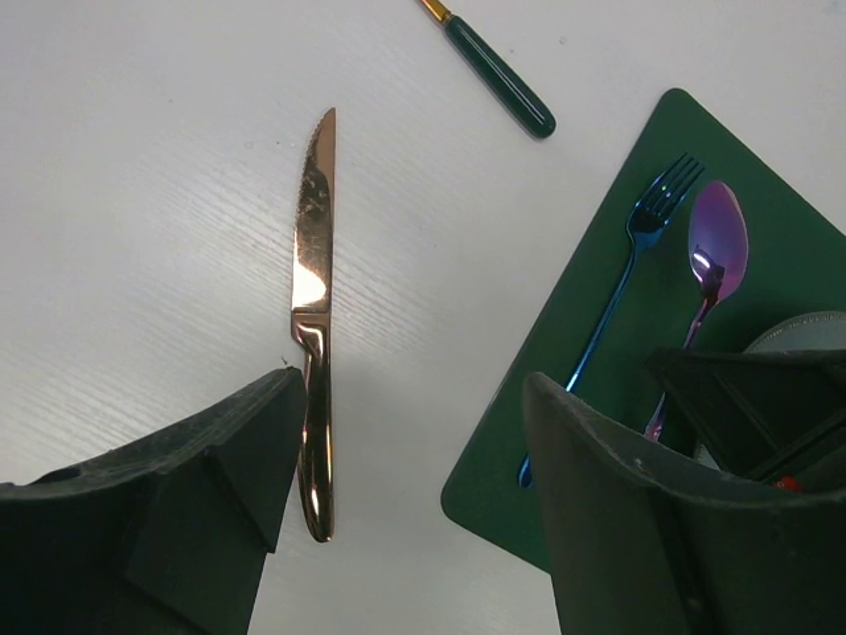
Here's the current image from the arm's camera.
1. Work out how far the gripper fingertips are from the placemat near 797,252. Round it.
33 cm.
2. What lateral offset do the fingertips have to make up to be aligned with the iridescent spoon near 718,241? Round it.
16 cm right.
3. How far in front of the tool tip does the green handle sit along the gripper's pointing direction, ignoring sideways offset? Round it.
20 cm.
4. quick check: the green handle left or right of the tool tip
Right.
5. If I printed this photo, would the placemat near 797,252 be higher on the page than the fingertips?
Yes.
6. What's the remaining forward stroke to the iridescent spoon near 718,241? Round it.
13 cm.
